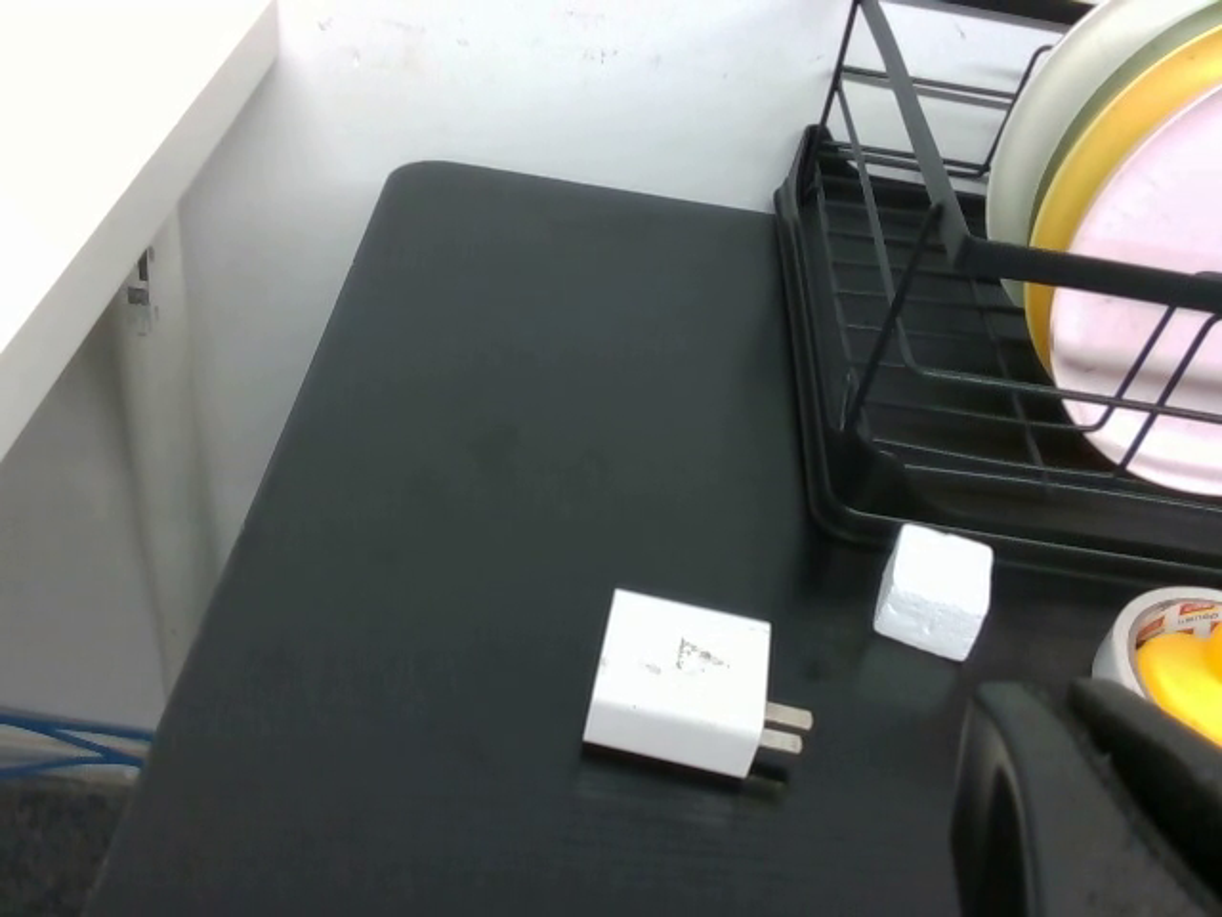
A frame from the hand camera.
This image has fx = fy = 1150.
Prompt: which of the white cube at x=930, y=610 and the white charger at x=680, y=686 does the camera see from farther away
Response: The white cube

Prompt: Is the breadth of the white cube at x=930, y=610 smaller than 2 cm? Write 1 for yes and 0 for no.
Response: 0

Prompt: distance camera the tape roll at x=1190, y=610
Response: 43 cm

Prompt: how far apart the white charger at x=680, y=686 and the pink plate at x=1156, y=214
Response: 28 cm

